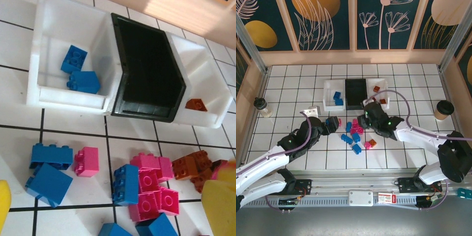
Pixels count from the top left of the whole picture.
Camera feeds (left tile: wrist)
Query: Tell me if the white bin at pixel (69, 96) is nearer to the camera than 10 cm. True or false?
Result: False
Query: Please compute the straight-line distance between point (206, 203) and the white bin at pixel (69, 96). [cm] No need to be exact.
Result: 21 cm
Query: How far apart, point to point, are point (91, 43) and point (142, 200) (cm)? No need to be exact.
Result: 29 cm
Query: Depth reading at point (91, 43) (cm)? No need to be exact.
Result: 37 cm
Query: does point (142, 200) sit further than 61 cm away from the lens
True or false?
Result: False
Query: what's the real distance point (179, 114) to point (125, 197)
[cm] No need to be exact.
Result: 18 cm
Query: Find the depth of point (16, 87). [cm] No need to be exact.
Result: 27 cm
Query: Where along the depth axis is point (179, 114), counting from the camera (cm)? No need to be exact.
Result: 35 cm
